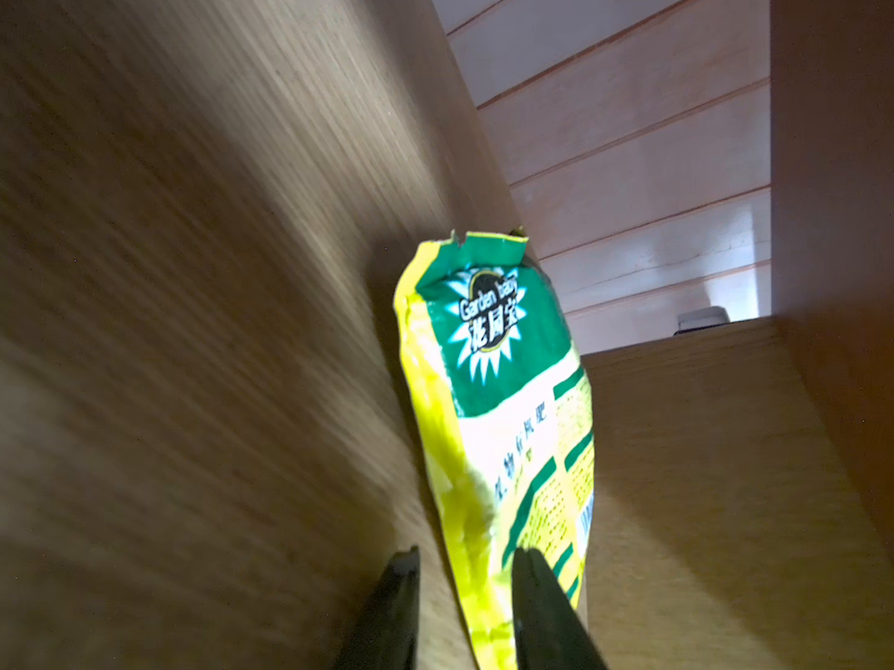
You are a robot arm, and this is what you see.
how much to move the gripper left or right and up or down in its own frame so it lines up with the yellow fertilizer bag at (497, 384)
right: 0.9 centimeters, then up: 2.2 centimeters
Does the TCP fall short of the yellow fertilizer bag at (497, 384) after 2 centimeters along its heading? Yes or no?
yes
